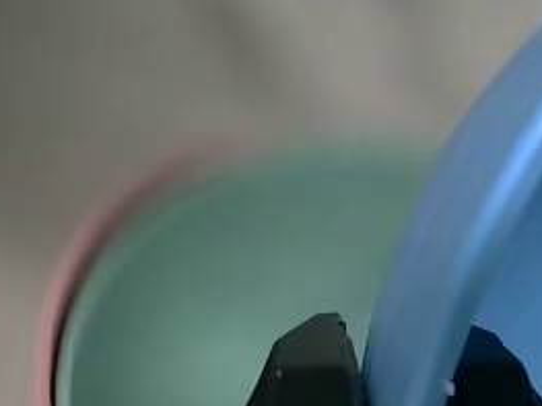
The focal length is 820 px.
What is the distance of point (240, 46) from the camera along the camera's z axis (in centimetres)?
32.1

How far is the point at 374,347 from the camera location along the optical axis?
76 millimetres

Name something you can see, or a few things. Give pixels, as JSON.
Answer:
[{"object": "green bowl", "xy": [202, 374]}]

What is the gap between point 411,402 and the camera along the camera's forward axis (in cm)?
6.4

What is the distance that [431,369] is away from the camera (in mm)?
63

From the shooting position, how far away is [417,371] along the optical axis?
6.4 cm
